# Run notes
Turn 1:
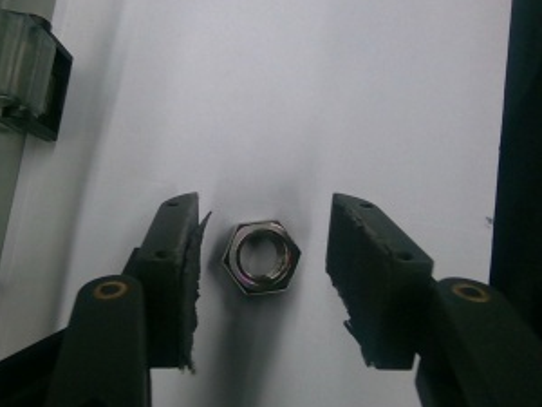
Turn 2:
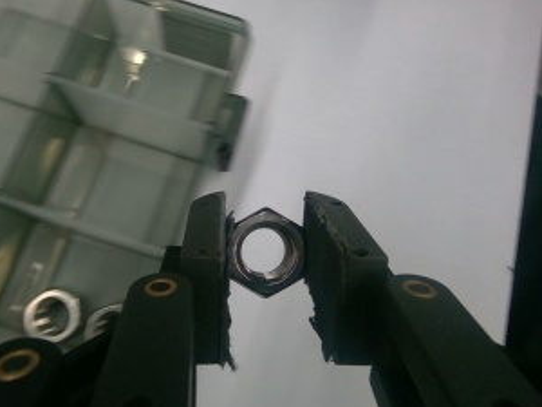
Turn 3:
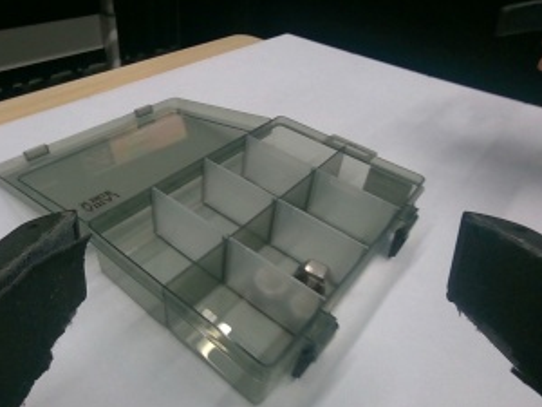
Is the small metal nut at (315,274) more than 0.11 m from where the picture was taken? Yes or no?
Yes.
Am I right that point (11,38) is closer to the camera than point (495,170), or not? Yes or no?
No.
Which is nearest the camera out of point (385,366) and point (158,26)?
Should be point (385,366).
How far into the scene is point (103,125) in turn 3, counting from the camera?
0.358 m, roughly.
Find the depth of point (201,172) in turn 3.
Close to 0.279 m.
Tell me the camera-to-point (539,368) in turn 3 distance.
Its depth is about 0.078 m.
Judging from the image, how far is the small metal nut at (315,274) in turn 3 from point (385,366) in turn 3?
It's about 0.061 m.
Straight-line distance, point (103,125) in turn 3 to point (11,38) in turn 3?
Somewhere around 1.585 m.
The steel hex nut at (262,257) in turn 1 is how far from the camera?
Close to 0.120 m.
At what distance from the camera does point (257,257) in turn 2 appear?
Somewhere near 0.176 m.
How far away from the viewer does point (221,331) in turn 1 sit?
It's roughly 0.118 m from the lens.
